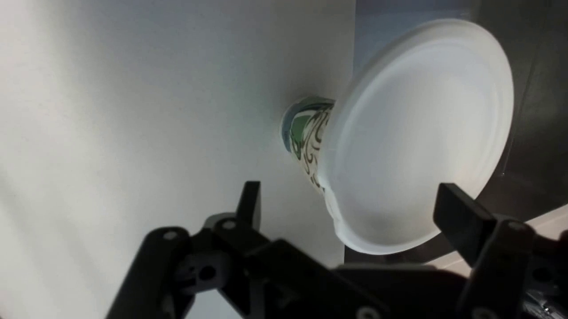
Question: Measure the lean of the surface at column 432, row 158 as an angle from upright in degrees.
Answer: Around 84°

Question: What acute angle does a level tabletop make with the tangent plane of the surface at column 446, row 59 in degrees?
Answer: Around 26°

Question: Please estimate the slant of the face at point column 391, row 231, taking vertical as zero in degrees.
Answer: Around 69°

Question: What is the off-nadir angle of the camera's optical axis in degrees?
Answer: Around 34°

